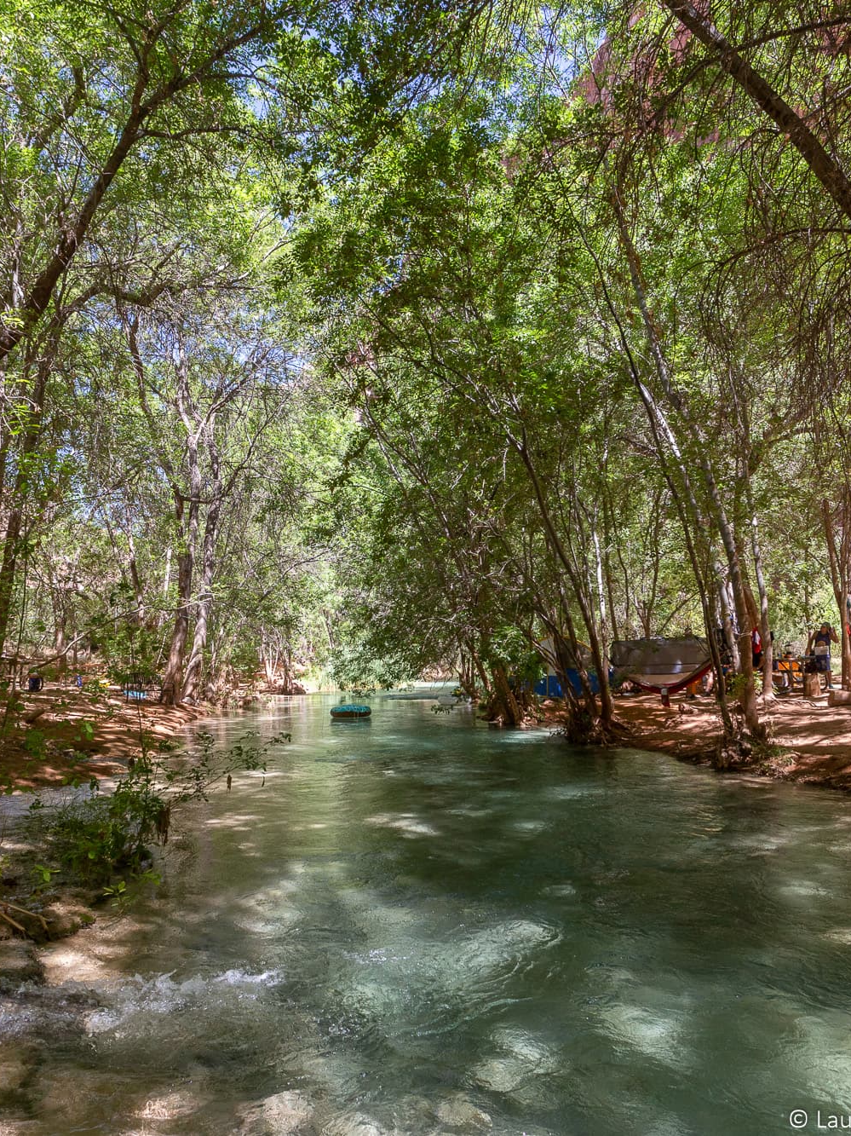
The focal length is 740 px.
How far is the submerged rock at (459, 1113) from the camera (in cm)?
273.2
